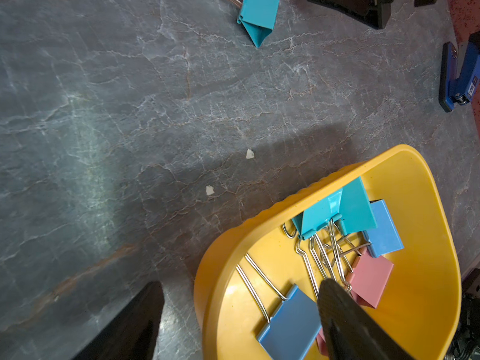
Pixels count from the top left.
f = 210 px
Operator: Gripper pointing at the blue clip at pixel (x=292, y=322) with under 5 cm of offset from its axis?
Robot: no
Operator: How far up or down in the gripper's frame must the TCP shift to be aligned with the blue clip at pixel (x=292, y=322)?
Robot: down by 8.8 cm
